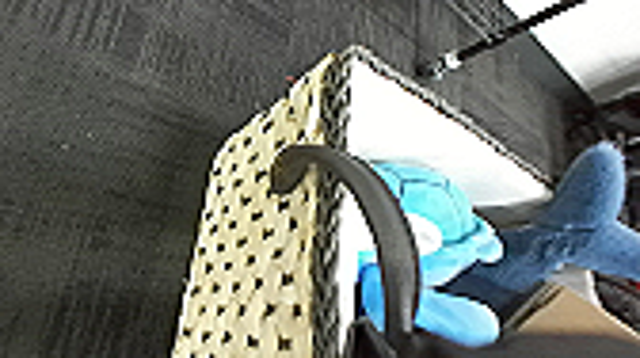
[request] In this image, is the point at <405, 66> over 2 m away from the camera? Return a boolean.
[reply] false
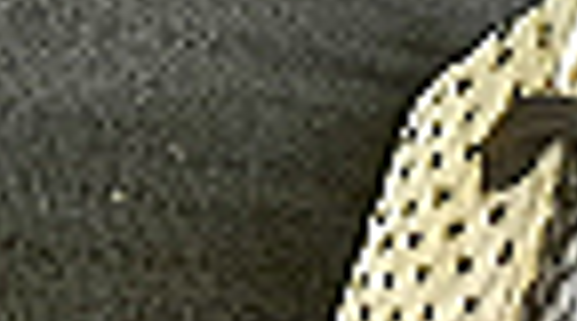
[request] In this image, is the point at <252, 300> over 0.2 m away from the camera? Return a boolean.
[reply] true
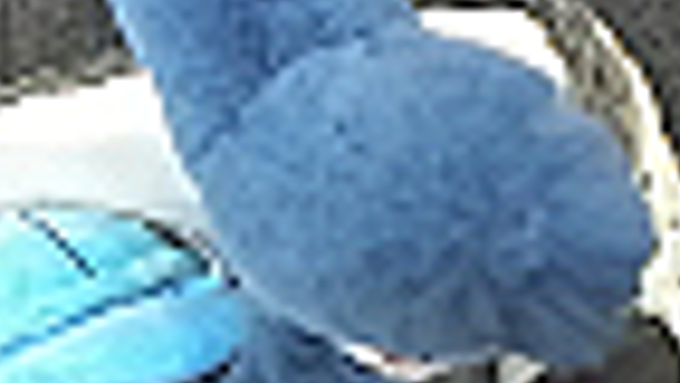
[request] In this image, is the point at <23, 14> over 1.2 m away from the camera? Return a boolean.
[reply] false
